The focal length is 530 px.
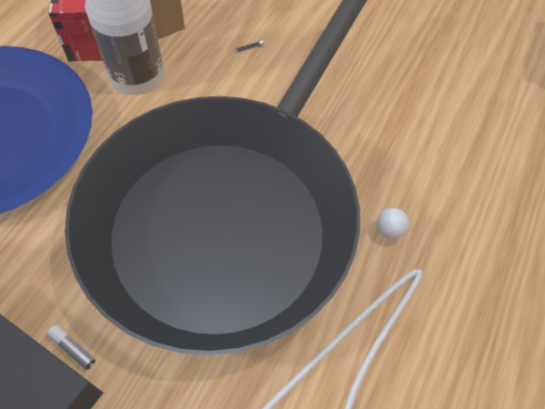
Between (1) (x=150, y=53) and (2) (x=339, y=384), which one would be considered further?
(1) (x=150, y=53)

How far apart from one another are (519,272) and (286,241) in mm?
207

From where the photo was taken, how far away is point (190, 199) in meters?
0.490

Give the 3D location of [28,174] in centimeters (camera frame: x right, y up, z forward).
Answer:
(-22.4, 2.8, 49.3)

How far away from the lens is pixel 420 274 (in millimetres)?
459

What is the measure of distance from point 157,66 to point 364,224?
0.858ft

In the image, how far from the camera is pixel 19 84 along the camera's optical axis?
0.549 metres

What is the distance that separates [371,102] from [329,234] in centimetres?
17.1

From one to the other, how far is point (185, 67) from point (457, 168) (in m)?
0.301

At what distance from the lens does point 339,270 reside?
42.3 cm

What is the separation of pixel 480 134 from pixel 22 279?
0.453 meters

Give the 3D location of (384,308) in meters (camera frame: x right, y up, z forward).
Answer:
(0.095, -0.088, 0.448)

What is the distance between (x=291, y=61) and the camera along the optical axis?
0.585 meters

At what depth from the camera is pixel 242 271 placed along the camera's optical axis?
0.457m

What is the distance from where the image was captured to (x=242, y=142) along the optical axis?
1.699 feet

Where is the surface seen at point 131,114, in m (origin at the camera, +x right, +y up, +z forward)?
(-0.143, 0.091, 0.542)

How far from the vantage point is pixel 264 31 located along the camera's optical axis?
60.6 cm

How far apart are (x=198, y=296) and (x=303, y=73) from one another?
22.9cm

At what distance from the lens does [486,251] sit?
0.478m
